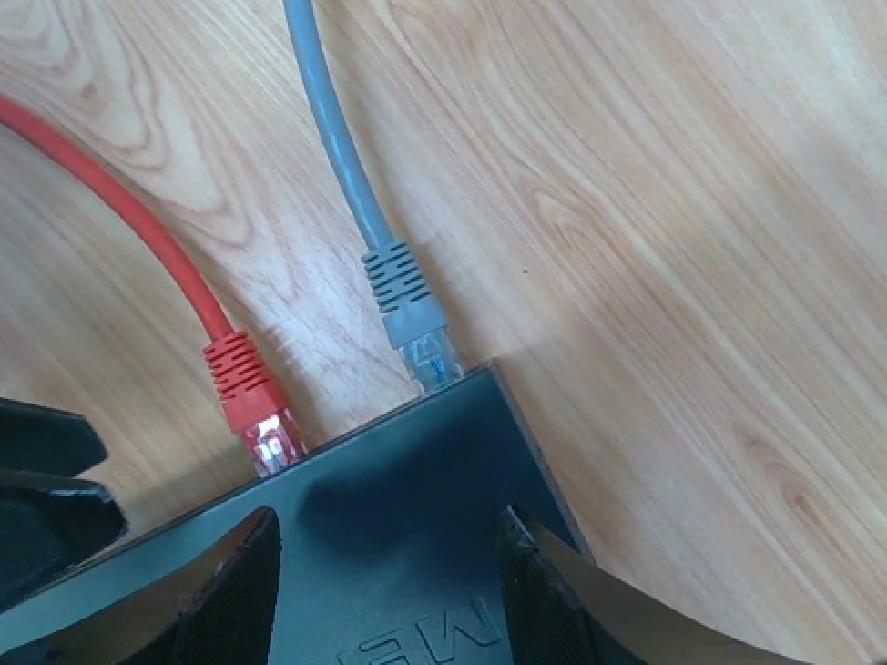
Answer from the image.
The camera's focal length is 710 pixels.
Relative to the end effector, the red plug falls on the left.
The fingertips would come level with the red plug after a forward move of 3.2 centimeters.
